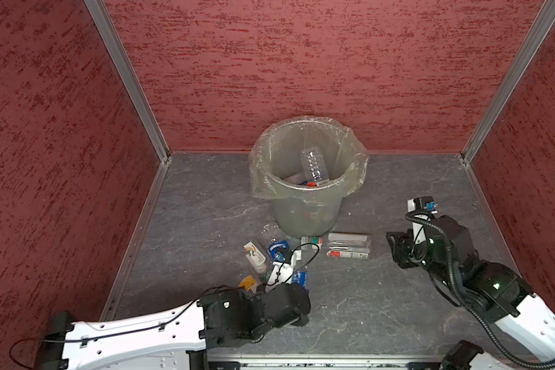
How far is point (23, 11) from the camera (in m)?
0.64
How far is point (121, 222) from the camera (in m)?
1.01
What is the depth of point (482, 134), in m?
1.17
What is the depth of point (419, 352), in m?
0.81
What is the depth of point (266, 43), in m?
0.93
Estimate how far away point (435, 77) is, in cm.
101.2
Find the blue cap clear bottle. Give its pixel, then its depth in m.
(313, 159), 0.999 m
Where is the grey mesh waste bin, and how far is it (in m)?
(326, 163), 0.982 m
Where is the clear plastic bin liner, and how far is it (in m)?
(326, 163), 0.982 m
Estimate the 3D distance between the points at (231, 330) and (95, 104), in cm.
74.1
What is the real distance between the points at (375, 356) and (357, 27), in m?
0.88
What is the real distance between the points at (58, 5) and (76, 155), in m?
0.35
